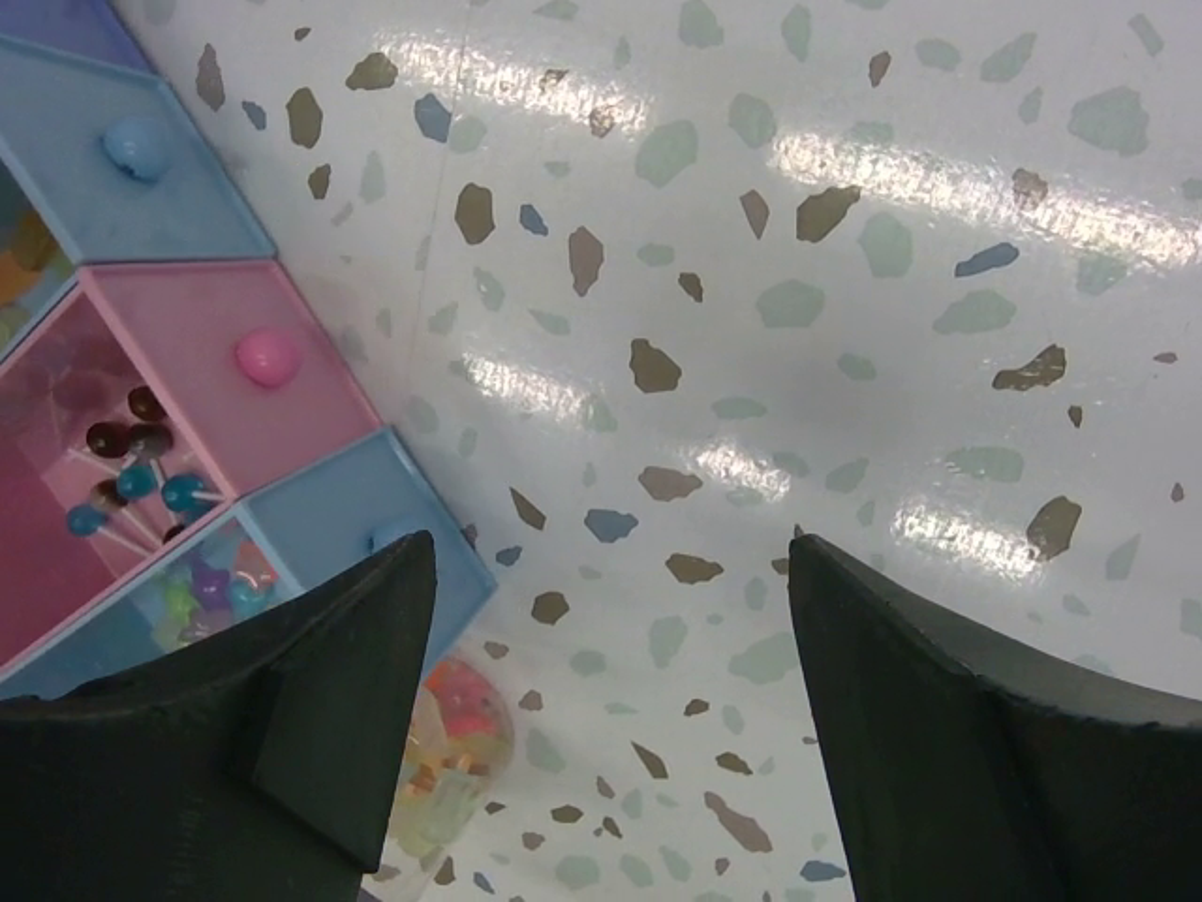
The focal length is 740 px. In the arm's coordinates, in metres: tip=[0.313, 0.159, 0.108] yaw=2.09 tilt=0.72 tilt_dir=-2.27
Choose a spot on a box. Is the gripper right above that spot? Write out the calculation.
Box: pixel (269, 545)
Going straight down, the gripper lands at: (700, 455)
Offset right in the image ~ -0.106 m
Offset up in the image ~ -0.016 m
Image right, in the arm's axes = (cos(yaw), sin(yaw)) = (cos(2.09), sin(2.09)) = (-0.496, 0.868)
Image up, in the arm's axes = (-sin(yaw), cos(yaw)) = (-0.868, -0.496)
Move = offset right * image right + offset up * image up = -0.106 * (-0.496, 0.868) + (-0.016) * (-0.868, -0.496) = (0.066, -0.084) m
Target = tip + move = (0.313, 0.159) + (0.066, -0.084) = (0.379, 0.075) m
Distance to move = sqrt(0.066**2 + (-0.084)**2) = 0.107 m
Lined up (within 0.02 m)? 0.107 >= 0.02, so no
